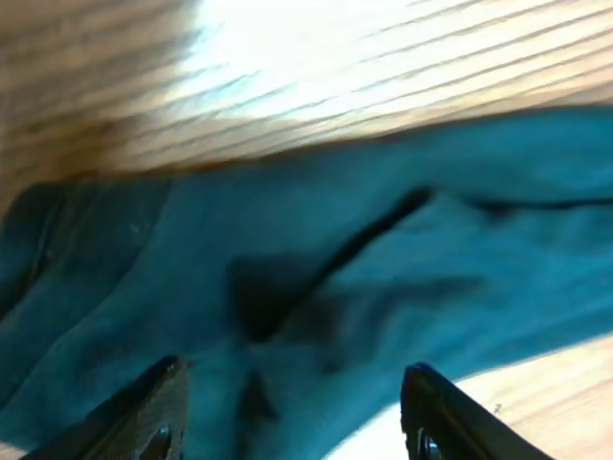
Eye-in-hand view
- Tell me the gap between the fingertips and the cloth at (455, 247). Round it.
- approx. 0.07 m
